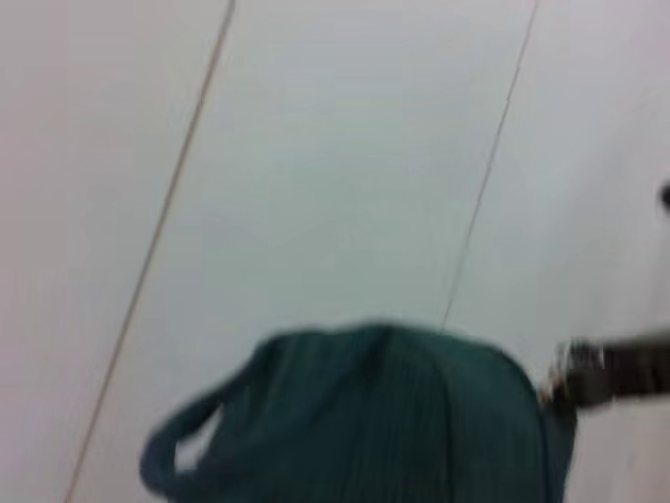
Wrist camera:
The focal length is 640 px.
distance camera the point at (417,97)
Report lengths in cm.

Around 61.0 cm.

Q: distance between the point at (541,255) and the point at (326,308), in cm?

Roughly 37.5 cm.

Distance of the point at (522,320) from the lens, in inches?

32.1 in.

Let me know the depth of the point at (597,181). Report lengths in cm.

Maybe 89.7 cm.

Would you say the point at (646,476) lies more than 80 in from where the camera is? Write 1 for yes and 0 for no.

0

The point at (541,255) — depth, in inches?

Looks like 32.3 in.

